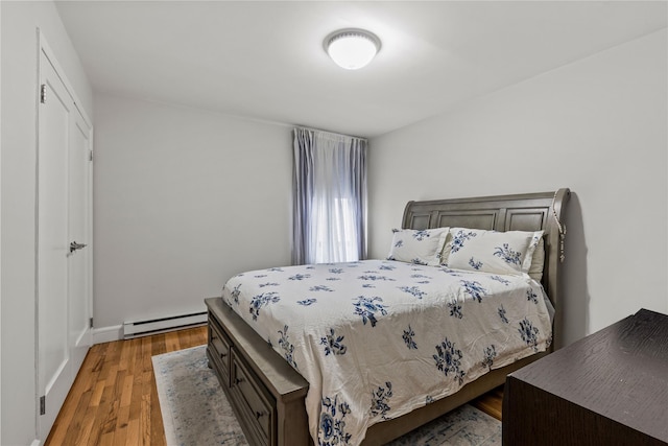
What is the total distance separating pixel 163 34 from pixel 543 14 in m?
2.45

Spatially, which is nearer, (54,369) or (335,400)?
(335,400)

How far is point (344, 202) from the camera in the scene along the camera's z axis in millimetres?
4430

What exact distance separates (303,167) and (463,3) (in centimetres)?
259

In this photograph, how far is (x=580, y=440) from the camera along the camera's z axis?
0.70m

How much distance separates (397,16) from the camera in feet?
6.19

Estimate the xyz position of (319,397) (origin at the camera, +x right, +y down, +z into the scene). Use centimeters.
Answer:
(-6, 71, 125)

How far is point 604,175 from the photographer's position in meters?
2.28

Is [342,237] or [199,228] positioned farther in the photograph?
[342,237]

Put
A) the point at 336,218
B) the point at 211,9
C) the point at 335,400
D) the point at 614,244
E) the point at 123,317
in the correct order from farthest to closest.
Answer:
1. the point at 336,218
2. the point at 123,317
3. the point at 614,244
4. the point at 211,9
5. the point at 335,400

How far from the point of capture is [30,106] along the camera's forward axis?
1424 millimetres

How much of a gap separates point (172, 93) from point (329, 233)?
2.43m

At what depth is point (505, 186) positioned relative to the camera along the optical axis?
2934 mm

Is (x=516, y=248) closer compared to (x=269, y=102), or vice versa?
(x=516, y=248)

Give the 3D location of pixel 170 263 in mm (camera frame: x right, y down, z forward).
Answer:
(-1760, 439, 3314)

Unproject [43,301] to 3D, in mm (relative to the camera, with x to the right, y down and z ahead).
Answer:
(-1467, 395, 1553)

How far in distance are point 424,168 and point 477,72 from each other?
1324mm

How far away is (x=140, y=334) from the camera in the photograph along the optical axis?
311cm

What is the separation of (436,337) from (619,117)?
6.96ft

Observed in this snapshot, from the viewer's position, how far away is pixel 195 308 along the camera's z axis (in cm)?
344

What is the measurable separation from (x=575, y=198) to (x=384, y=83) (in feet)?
6.10

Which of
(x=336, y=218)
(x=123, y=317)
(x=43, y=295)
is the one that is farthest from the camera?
(x=336, y=218)

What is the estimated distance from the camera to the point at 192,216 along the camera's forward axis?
3.43 m
